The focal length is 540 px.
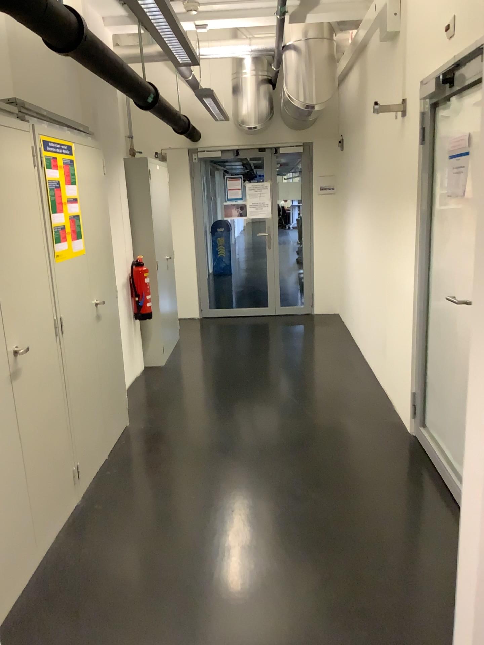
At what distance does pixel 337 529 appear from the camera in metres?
2.51

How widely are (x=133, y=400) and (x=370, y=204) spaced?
2510 millimetres

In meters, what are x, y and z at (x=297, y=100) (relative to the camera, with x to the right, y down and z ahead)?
(0.50, -1.91, 4.77)

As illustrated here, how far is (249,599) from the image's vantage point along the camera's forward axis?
209cm

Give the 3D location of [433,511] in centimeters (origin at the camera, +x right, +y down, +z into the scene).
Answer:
(93, 95, 260)

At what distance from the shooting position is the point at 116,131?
4.08 metres

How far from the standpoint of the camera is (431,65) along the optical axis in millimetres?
2641

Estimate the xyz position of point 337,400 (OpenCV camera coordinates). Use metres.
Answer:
(0.73, 0.64, 4.04)

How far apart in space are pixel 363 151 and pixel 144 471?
3209 mm

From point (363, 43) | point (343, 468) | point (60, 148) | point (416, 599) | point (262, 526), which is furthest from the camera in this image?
point (363, 43)

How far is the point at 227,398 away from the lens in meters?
4.20

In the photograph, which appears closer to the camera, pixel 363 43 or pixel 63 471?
pixel 63 471

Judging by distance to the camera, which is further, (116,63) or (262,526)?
(116,63)

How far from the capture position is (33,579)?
7.38 feet

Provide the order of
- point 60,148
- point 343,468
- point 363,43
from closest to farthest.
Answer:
point 60,148
point 343,468
point 363,43

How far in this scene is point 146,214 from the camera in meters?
4.87

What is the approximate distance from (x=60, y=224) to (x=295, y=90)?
2.89m

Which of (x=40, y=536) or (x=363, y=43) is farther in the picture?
(x=363, y=43)

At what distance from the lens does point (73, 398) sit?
2.79m

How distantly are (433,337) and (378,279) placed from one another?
1.26 m

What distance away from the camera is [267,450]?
330 centimetres

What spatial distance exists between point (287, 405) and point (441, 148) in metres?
2.09

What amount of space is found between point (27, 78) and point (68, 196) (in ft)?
3.20
